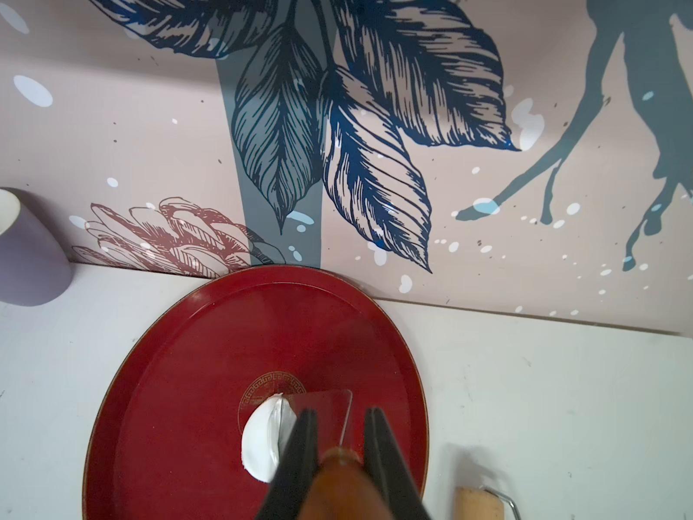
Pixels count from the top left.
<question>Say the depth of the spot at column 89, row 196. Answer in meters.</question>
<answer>about 0.300 m</answer>
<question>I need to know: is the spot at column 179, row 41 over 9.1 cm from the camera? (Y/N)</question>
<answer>Y</answer>
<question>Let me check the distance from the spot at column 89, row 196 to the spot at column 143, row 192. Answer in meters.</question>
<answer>about 0.061 m</answer>
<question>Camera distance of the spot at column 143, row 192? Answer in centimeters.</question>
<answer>about 29.6 cm</answer>
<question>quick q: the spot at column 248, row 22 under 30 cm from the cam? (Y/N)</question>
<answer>Y</answer>
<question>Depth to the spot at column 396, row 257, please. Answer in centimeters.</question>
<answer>about 35.7 cm</answer>
